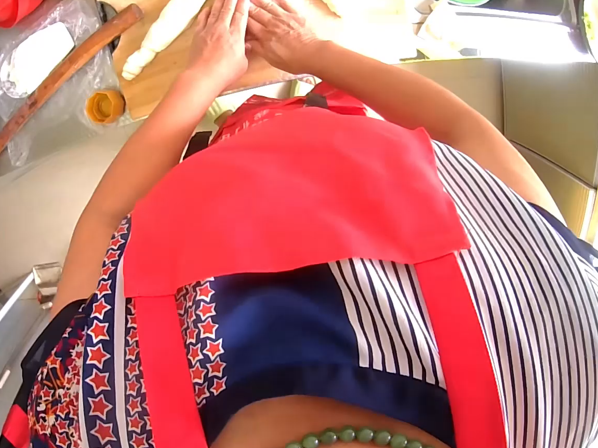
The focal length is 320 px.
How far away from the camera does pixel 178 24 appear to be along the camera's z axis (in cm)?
37.9

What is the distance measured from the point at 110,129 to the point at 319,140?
43.7 cm

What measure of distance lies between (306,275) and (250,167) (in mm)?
89

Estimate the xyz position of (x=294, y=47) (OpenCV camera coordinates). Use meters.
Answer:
(0.001, -0.241, 0.392)

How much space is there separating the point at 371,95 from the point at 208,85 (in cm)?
19.8

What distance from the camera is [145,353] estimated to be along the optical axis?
13.7cm

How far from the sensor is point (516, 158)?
0.744ft

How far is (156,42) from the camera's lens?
15.15 inches

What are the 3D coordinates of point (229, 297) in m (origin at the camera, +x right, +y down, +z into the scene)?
(-0.034, 0.037, 0.156)

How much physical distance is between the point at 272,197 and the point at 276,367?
0.320 feet

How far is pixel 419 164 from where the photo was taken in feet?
0.651

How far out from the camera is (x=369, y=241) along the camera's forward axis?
0.531 ft

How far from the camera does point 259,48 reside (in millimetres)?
416

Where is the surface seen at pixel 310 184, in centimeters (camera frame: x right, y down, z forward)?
(0.7, -2.3, 19.1)

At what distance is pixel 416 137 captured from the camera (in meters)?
0.221

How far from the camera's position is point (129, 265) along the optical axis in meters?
0.176
